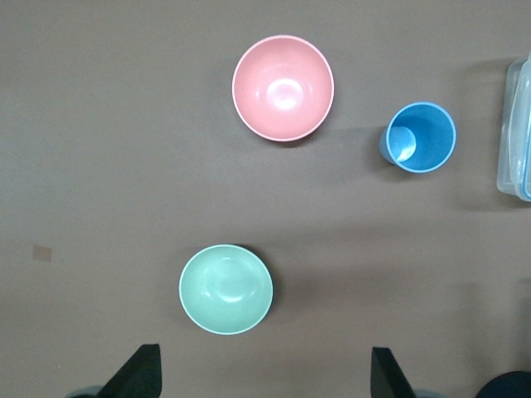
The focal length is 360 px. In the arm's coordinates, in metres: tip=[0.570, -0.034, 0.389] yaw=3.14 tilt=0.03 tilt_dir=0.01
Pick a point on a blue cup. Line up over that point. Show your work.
Blue cup: at (416, 143)
Going straight down, the gripper lands at: (291, 232)
Gap right in the image ≈ 0.186 m
Gap up in the image ≈ 0.132 m
Image right, in the arm's axes = (cos(yaw), sin(yaw)) = (cos(3.14), sin(3.14)) = (-1.000, 0.002)
Image up, in the arm's axes = (-sin(yaw), cos(yaw)) = (-0.002, -1.000)
Move = gap right × image right + gap up × image up = 0.186 × (-1.000, 0.002) + 0.132 × (-0.002, -1.000) = (-0.186, -0.132) m
New position = tip + move = (0.570, -0.034) + (-0.186, -0.132) = (0.384, -0.166) m
Length of the move = √((-0.186)² + (-0.132)²) = 0.228 m
Lined up already (within 0.02 m)? 0.228 ≥ 0.02, so no
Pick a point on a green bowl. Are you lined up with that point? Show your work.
Green bowl: at (226, 282)
Going straight down, the gripper lands at: (291, 232)
Gap right in the image ≈ -0.102 m
Gap up in the image ≈ -0.075 m
Image right, in the arm's axes = (cos(yaw), sin(yaw)) = (cos(3.14), sin(3.14)) = (-1.000, 0.002)
Image up, in the arm's axes = (-sin(yaw), cos(yaw)) = (-0.002, -1.000)
Move = gap right × image right + gap up × image up = -0.102 × (-1.000, 0.002) + (-0.075) × (-0.002, -1.000) = (0.102, 0.075) m
New position = tip + move = (0.570, -0.034) + (0.102, 0.075) = (0.672, 0.041) m
Length of the move = √(0.102² + 0.075²) = 0.127 m
Lined up (within 0.02 m)? 0.127 ≥ 0.02, so no
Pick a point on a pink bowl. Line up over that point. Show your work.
Pink bowl: at (283, 80)
Going straight down, the gripper lands at: (291, 232)
Gap right in the image ≈ -0.006 m
Gap up in the image ≈ 0.221 m
Image right, in the arm's axes = (cos(yaw), sin(yaw)) = (cos(3.14), sin(3.14)) = (-1.000, 0.002)
Image up, in the arm's axes = (-sin(yaw), cos(yaw)) = (-0.002, -1.000)
Move = gap right × image right + gap up × image up = -0.006 × (-1.000, 0.002) + 0.221 × (-0.002, -1.000) = (0.006, -0.221) m
New position = tip + move = (0.570, -0.034) + (0.006, -0.221) = (0.576, -0.255) m
Length of the move = √(0.006² + (-0.221)²) = 0.221 m
Lined up already (within 0.02 m)? 0.221 ≥ 0.02, so no
